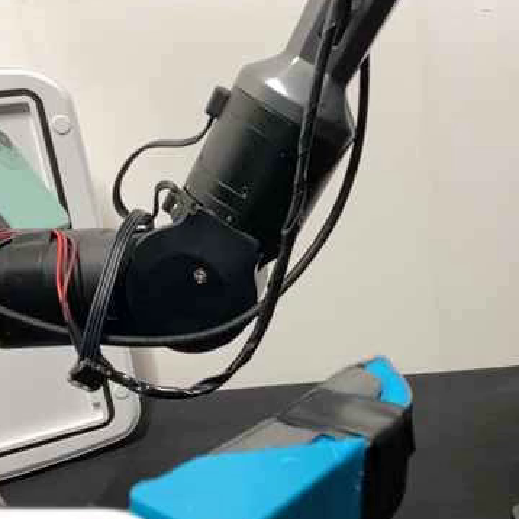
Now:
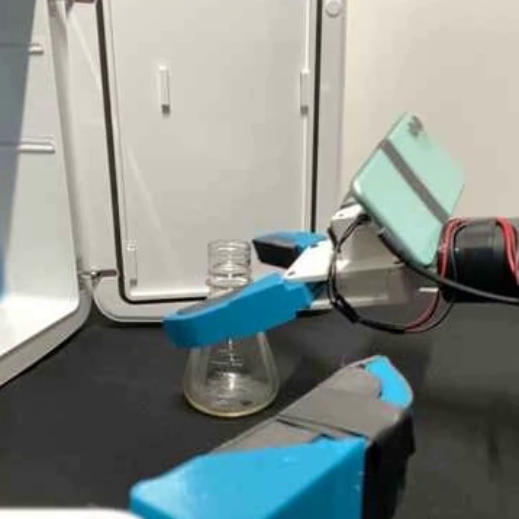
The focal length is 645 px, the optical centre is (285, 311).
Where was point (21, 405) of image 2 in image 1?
out of view
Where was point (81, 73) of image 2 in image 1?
out of view
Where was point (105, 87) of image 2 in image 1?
out of view
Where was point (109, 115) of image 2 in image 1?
out of view
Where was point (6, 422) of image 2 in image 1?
out of view
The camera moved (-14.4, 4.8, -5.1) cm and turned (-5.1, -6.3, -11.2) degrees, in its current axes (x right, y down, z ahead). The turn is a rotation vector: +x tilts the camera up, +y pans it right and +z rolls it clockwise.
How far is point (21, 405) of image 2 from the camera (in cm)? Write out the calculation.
In image 1: out of view, so can't triangulate
Depth ≈ 53.2 cm
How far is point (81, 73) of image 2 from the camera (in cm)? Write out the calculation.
In image 1: out of view, so can't triangulate
Depth ≈ 62.5 cm
